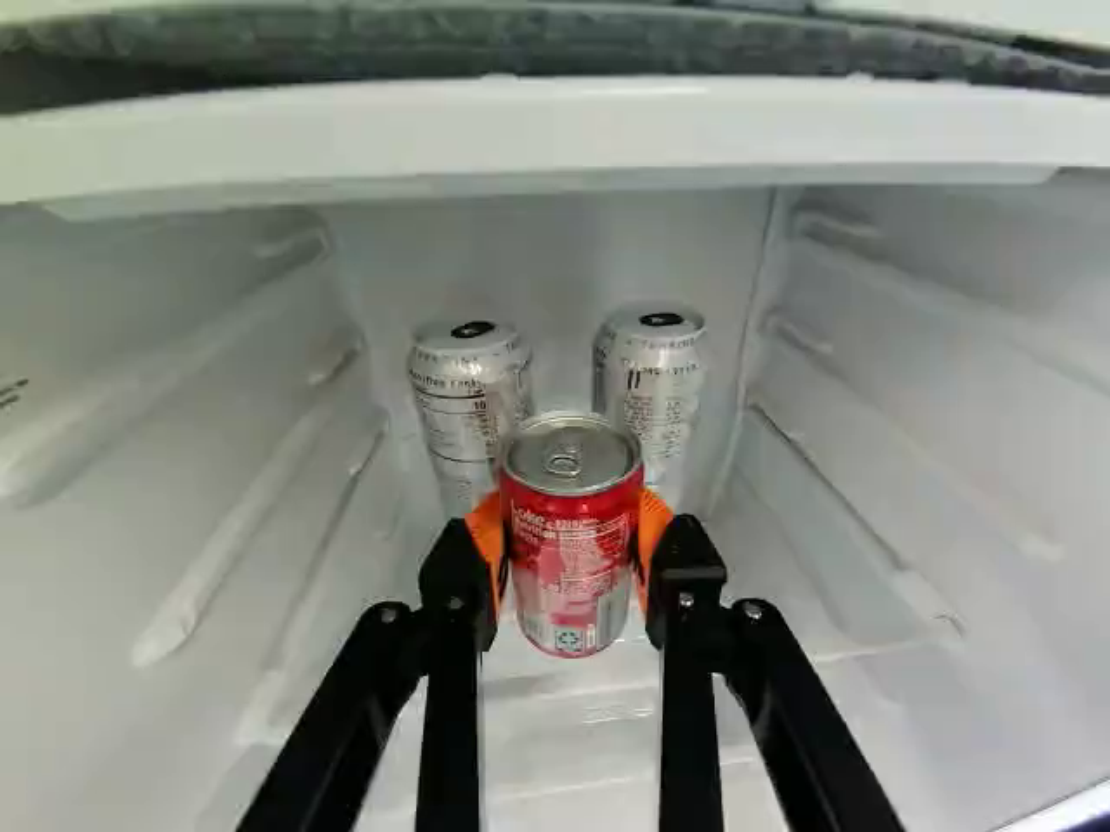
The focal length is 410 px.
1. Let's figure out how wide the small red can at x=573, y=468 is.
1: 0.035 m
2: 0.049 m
2
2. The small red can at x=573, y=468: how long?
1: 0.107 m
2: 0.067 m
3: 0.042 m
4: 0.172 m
1
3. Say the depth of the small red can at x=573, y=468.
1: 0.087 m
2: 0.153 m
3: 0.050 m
2
